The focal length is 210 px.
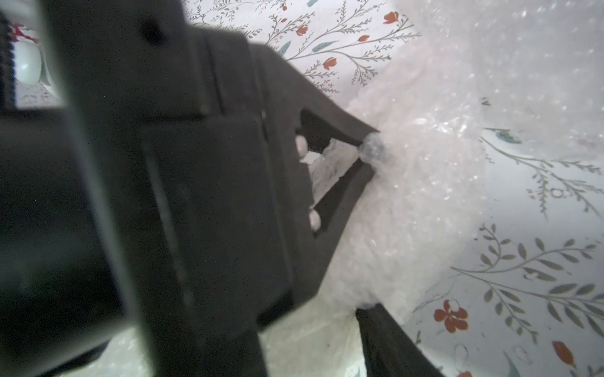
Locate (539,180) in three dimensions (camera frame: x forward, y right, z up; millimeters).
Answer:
(135, 154, 2)

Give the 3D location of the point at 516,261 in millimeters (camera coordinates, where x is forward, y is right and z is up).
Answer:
(127, 131, -43)

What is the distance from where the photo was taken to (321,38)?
0.830 ft

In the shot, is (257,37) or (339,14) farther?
(257,37)

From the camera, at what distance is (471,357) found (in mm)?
121

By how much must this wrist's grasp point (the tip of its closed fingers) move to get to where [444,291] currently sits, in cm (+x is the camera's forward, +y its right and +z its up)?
(4.0, 9.2, -1.3)

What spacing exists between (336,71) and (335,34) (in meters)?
0.05

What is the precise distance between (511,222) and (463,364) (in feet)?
0.28

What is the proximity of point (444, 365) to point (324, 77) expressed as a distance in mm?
243

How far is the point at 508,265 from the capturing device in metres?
0.13

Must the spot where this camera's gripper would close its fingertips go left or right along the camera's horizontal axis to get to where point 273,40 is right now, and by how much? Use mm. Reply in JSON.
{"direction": "left", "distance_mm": 36}

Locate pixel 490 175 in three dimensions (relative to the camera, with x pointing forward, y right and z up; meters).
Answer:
(0.146, 0.132, 0.006)

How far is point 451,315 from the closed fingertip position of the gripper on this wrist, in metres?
0.10

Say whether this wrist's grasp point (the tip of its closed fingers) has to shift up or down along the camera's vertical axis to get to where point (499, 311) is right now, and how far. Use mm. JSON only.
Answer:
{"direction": "down", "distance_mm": 19}

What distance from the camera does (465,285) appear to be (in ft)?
0.43

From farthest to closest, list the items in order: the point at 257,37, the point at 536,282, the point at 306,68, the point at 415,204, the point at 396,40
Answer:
1. the point at 257,37
2. the point at 306,68
3. the point at 396,40
4. the point at 536,282
5. the point at 415,204

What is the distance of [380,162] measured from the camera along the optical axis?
0.312 feet

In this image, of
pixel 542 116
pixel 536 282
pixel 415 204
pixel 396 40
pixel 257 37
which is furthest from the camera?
pixel 257 37

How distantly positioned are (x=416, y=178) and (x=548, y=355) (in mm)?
117

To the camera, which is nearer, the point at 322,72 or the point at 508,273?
the point at 508,273

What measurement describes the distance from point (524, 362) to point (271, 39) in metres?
0.36

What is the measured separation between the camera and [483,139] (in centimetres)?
15.4

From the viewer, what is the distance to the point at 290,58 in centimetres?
26.2

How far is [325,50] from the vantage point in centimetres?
24.4

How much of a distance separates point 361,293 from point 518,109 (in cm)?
17.0

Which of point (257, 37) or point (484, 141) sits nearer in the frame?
point (484, 141)

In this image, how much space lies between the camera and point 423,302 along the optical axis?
137 mm
